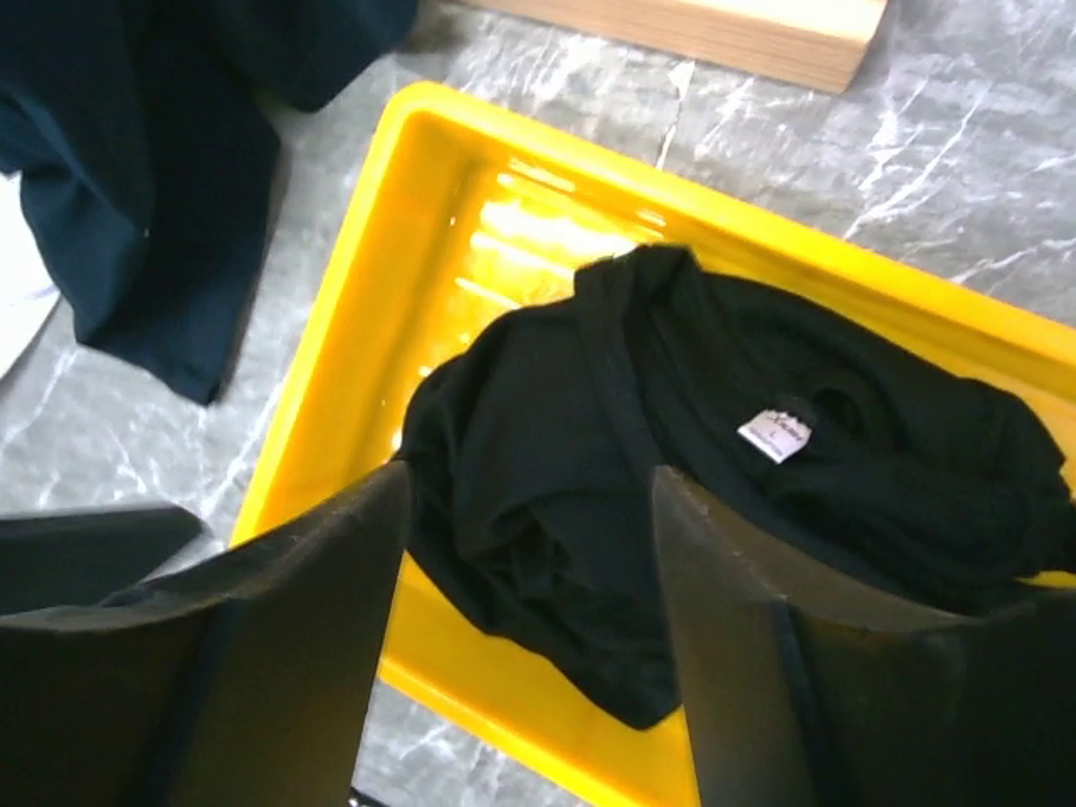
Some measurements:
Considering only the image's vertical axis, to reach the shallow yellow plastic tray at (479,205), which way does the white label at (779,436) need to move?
up
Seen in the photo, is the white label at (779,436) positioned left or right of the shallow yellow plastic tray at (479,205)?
right
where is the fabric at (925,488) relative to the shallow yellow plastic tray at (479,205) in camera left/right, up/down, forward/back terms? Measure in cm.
17.0 cm right, 12.8 cm down, 9.3 cm back
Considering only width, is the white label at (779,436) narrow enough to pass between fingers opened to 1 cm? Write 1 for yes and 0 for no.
0
